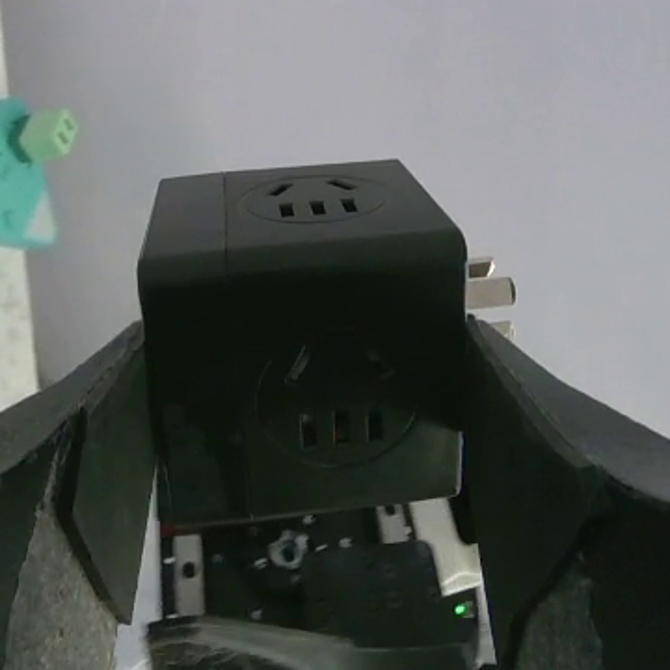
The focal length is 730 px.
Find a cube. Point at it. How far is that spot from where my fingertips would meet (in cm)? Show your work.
Where the fingertips would meet: at (311, 339), depth ≈ 14.9 cm
Cube: at (306, 294), depth ≈ 12.7 cm
Ahead = object depth − fingertip depth = 12.7 − 14.9 = -2.2 cm
Right of the fingertips ≈ -0.1 cm
Down from the fingertips ≈ -1.0 cm
Total distance = √(ahead² + right² + down²) = √((-2.2)² + (-0.1)² + (-1.0)²) = 2.4 cm
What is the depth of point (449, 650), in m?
0.233
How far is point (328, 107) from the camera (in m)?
0.742
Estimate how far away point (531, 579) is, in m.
0.098
